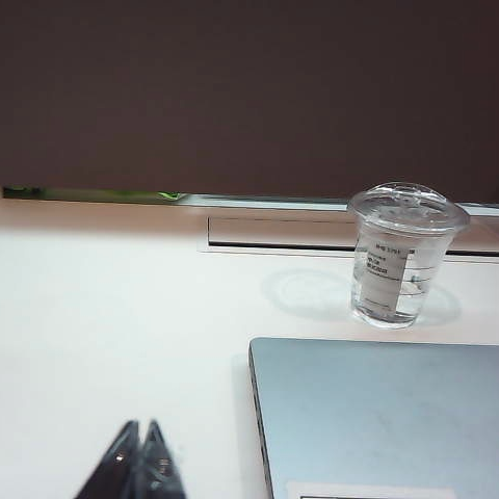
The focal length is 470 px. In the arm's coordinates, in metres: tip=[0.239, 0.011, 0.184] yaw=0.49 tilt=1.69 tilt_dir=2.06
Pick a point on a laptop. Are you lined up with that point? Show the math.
Laptop: pixel (388, 417)
Where the gripper would land if lowered straight down: below the picture
Error right in the picture ≈ 0.137 m
Error up in the picture ≈ 0.167 m
Picture right, in the arm's axes = (cos(yaw), sin(yaw)) = (cos(0.49), sin(0.49)) = (0.882, 0.471)
Picture up, in the arm's axes = (-sin(yaw), cos(yaw)) = (-0.471, 0.882)
Move = error right * picture right + error up * picture up = 0.137 * (0.882, 0.471) + 0.167 * (-0.471, 0.882) = (0.042, 0.212) m
Goal = tip + move = (0.239, 0.011) + (0.042, 0.212) = (0.281, 0.223) m
Length of the move = sqrt(0.042^2 + 0.212^2) = 0.216 m
Lined up (within 0.02 m)? 0.216 >= 0.02, so no
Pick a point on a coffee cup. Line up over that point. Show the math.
Coffee cup: pixel (403, 255)
Where the gripper would land if lowered straight down: below the picture
Error right in the picture ≈ 0.184 m
Error up in the picture ≈ 0.285 m
Picture right, in the arm's axes = (cos(yaw), sin(yaw)) = (cos(0.49), sin(0.49)) = (0.882, 0.471)
Picture up, in the arm's axes = (-sin(yaw), cos(yaw)) = (-0.471, 0.882)
Move = error right * picture right + error up * picture up = 0.184 * (0.882, 0.471) + 0.285 * (-0.471, 0.882) = (0.028, 0.338) m
Goal = tip + move = (0.239, 0.011) + (0.028, 0.338) = (0.267, 0.349) m
Length of the move = sqrt(0.028^2 + 0.338^2) = 0.339 m
Lined up before moving (within 0.02 m)? 0.339 >= 0.02, so no
